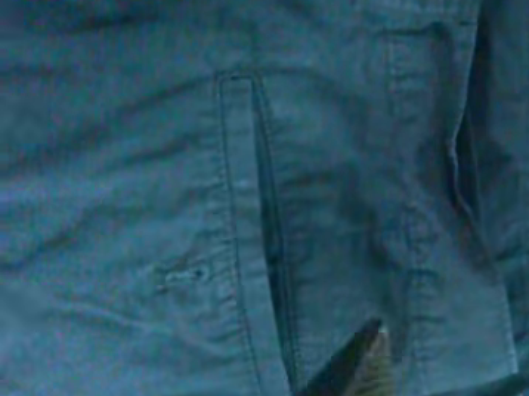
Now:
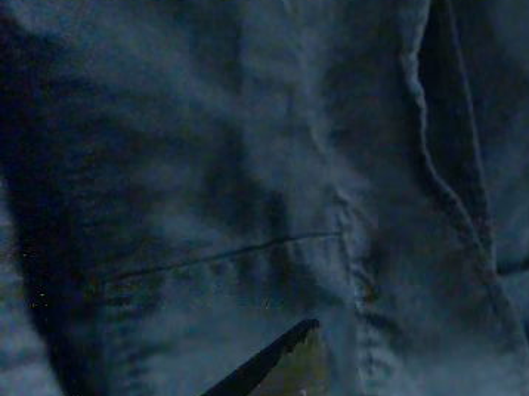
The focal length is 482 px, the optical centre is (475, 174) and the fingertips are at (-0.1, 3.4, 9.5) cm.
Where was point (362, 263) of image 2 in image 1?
[419, 241]
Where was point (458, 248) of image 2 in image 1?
[471, 238]
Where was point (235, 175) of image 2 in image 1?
[353, 195]
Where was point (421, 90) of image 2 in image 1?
[455, 156]
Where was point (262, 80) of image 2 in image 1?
[374, 145]
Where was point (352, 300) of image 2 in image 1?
[410, 263]
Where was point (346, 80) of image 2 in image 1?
[423, 150]
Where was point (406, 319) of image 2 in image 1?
[443, 269]
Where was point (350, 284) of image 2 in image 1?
[411, 253]
